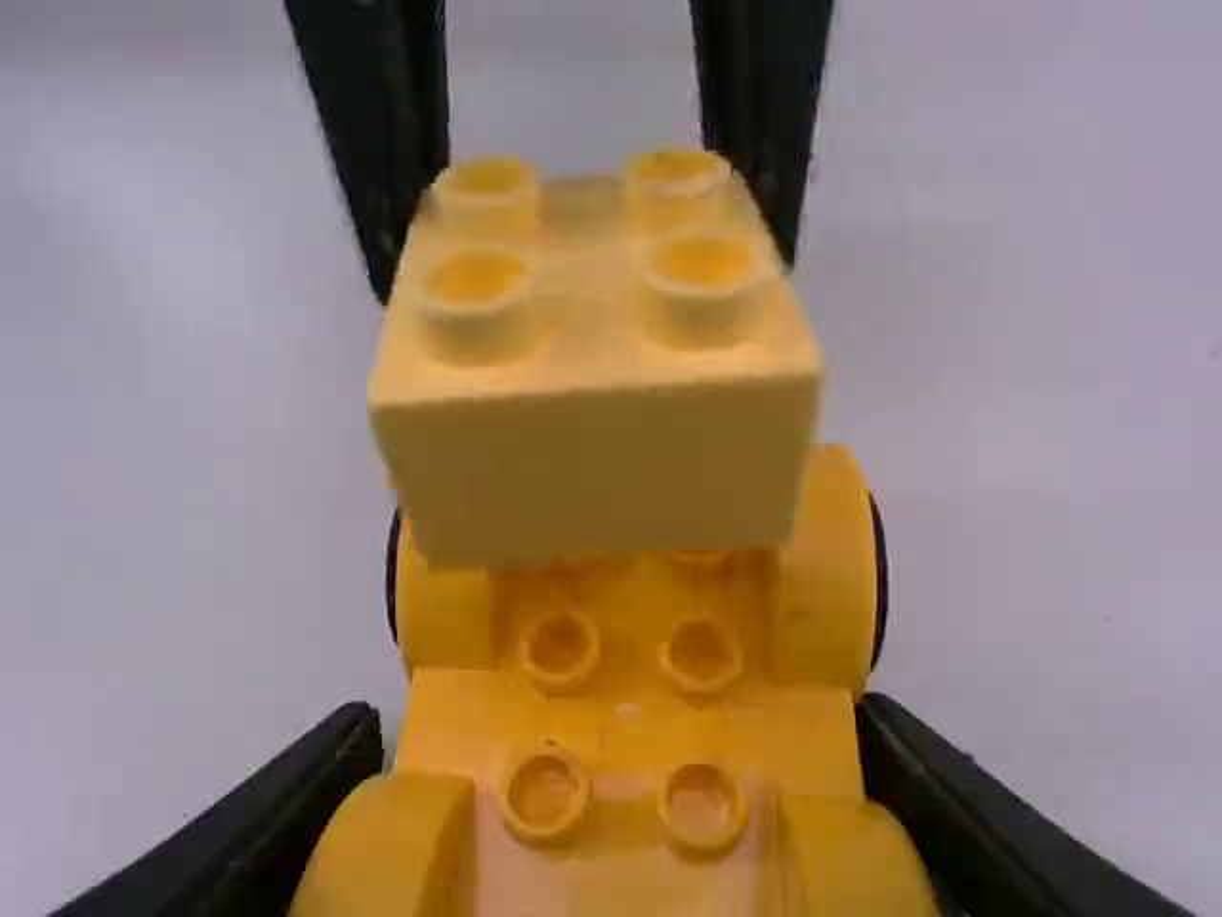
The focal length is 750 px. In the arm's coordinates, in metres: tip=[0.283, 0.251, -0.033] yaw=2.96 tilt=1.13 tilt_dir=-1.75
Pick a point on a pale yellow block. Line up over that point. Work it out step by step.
Pale yellow block: at (596, 377)
Where the gripper would land: (618, 741)
Error right in the picture ~ -0.001 m
Error up in the picture ~ 0.007 m
Picture right, in the arm's axes = (cos(yaw), sin(yaw)) = (cos(2.96), sin(2.96)) = (-0.984, 0.181)
Picture up, in the arm's axes = (-sin(yaw), cos(yaw)) = (-0.181, -0.984)
Move = error right * picture right + error up * picture up = -0.001 * (-0.984, 0.181) + 0.007 * (-0.181, -0.984) = (0.000, -0.007) m
Goal = tip + move = (0.283, 0.251) + (0.000, -0.007) = (0.283, 0.244) m
Length of the move = sqrt(0.000**2 + (-0.007)**2) = 0.007 m
Lined up before the move (within 0.02 m)? 0.007 < 0.02, so yes
